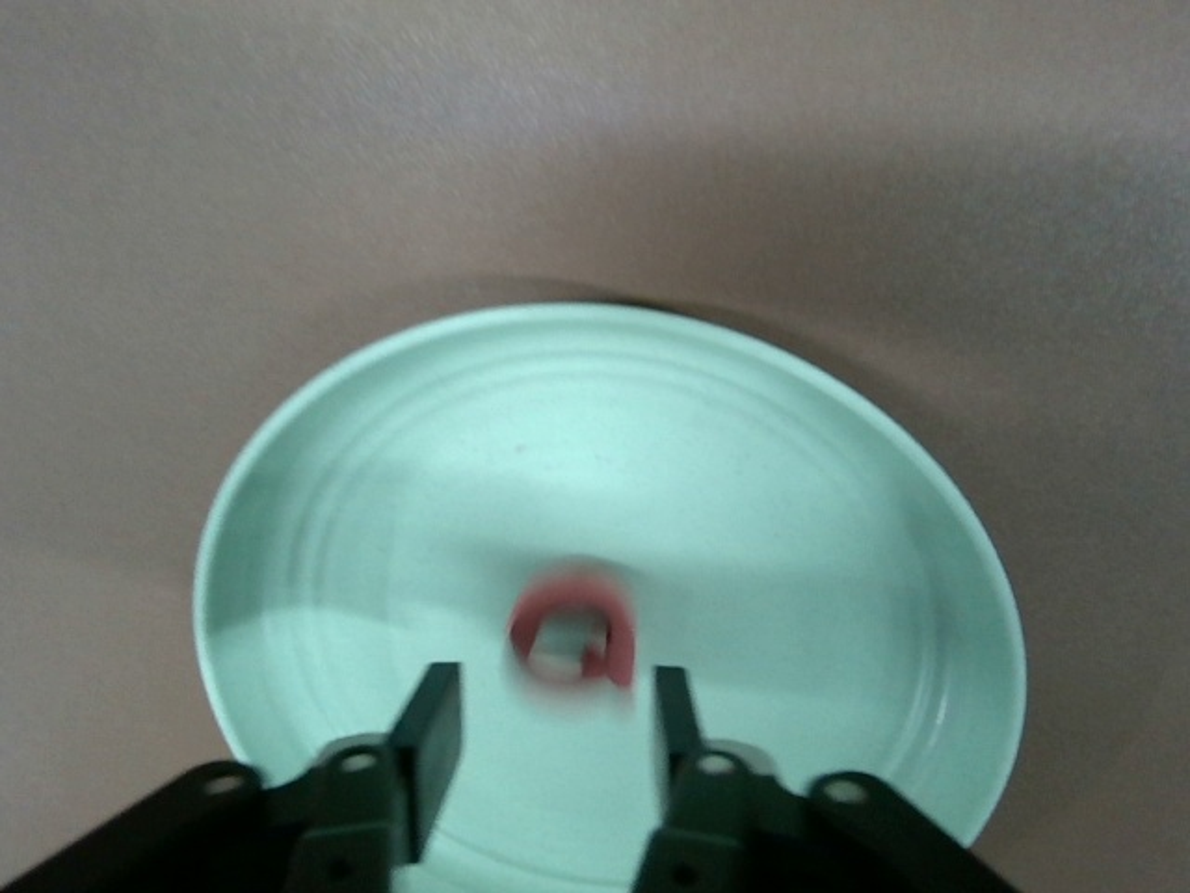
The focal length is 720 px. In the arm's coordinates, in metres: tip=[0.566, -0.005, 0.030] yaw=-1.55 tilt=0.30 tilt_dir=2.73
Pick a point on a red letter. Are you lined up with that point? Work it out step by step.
Red letter: at (579, 631)
Going straight down, the gripper lands at: (580, 632)
Gap right in the picture ≈ 0.004 m
Gap up in the picture ≈ 0.020 m
Picture right, in the arm's axes = (cos(yaw), sin(yaw)) = (cos(-1.55), sin(-1.55)) = (0.021, -1.000)
Picture up, in the arm's axes = (-sin(yaw), cos(yaw)) = (1.000, 0.021)
Move = gap right × picture right + gap up × picture up = 0.004 × (0.021, -1.000) + 0.020 × (1.000, 0.021) = (0.020, -0.004) m
Goal = tip + move = (0.566, -0.005) + (0.020, -0.004) = (0.586, -0.009) m
Distance to move = √(0.020² + (-0.004)²) = 0.02040 m
Lined up (within 0.02 m)? 0.02040 ≥ 0.02, so no
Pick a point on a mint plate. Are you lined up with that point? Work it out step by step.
Mint plate: at (781, 428)
Going straight down, the gripper lands at: (580, 632)
Gap right in the picture ≈ 0.048 m
Gap up in the picture ≈ 0.064 m
Picture right, in the arm's axes = (cos(yaw), sin(yaw)) = (cos(-1.55), sin(-1.55)) = (0.021, -1.000)
Picture up, in the arm's axes = (-sin(yaw), cos(yaw)) = (1.000, 0.021)
Move = gap right × picture right + gap up × picture up = 0.048 × (0.021, -1.000) + 0.064 × (1.000, 0.021) = (0.065, -0.047) m
Goal = tip + move = (0.566, -0.005) + (0.065, -0.047) = (0.631, -0.052) m
Distance to move = √(0.065² + (-0.047)²) = 0.080 m
Lined up (within 0.02 m)? 0.080 ≥ 0.02, so no
